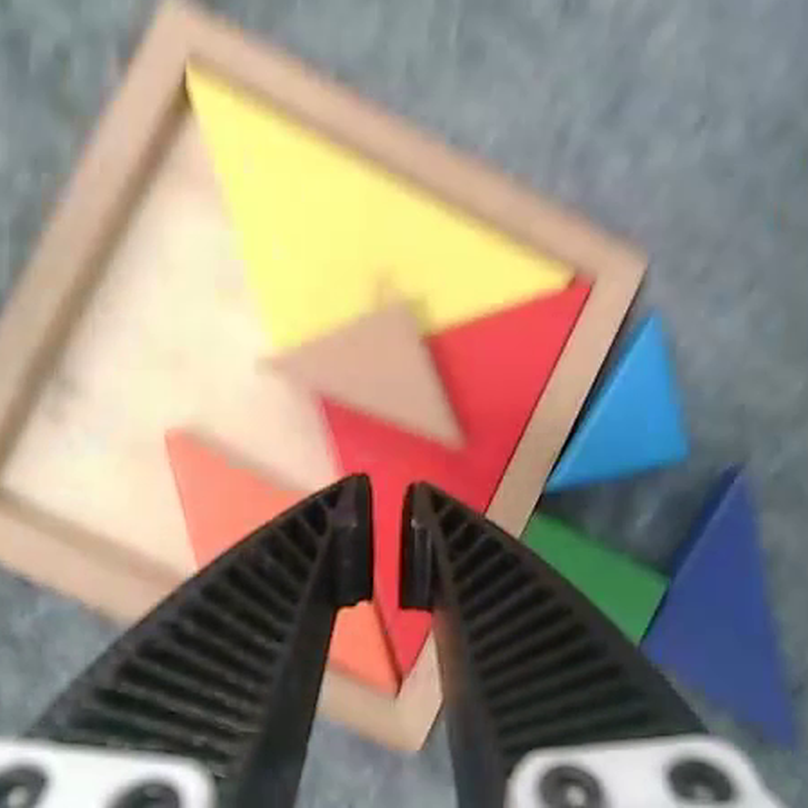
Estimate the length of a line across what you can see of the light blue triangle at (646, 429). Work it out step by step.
Real size: about 2.5 cm
Endpoints: (593, 397), (686, 454)
Apparent size = sqrt((686 - 593)^2 + (454 - 397)^2) = 109 px
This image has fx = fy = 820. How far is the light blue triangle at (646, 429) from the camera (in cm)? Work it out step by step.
Depth = focal length * real size / apparent size = 820 * 2.5 / 109 = 18.8 cm
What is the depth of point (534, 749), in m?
0.08
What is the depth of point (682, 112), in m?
0.20
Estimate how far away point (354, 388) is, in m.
0.18
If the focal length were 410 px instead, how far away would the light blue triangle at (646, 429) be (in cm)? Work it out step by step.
Depth = focal length * real size / apparent size = 410 * 2.5 / 109 = 9.4 cm
